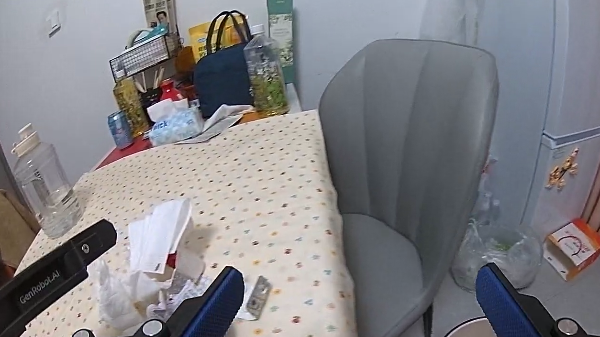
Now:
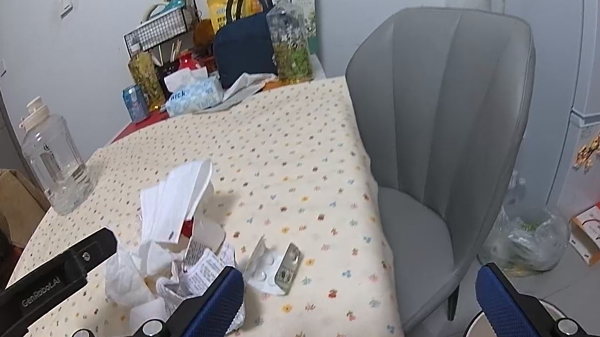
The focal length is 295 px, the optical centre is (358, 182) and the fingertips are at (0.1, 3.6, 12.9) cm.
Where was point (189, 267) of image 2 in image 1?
[174, 295]
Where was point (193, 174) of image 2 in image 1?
[175, 211]
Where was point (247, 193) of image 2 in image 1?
[223, 227]
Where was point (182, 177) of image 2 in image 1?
[165, 213]
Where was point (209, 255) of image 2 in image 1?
[190, 285]
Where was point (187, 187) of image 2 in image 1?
[170, 223]
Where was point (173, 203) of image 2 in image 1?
[158, 237]
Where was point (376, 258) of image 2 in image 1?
[335, 288]
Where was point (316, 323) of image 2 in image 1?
out of view
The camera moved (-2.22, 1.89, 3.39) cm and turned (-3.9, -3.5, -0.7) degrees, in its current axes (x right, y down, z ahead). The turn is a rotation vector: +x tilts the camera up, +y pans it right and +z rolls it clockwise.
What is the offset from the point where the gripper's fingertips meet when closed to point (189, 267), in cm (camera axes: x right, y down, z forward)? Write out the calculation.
In image 1: (174, 295)
Lens distortion: too large to triangulate
Depth by eye ~ 20.3 cm
Right of the camera ~ -13.6 cm
Down from the camera ~ 6.9 cm
Offset = (right, down, depth) - fingertips = (-13.6, 6.9, 20.3) - (0.1, 3.6, 12.9) = (-13.7, 3.3, 7.4) cm
Between the fingers? no
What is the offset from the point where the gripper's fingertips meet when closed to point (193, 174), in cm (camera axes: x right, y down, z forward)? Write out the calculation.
In image 1: (175, 211)
Lens distortion: too large to triangulate
Depth by eye ~ 25.7 cm
Right of the camera ~ -16.2 cm
Down from the camera ~ -0.8 cm
Offset = (right, down, depth) - fingertips = (-16.2, -0.8, 25.7) - (0.1, 3.6, 12.9) = (-16.3, -4.4, 12.8) cm
Between the fingers? no
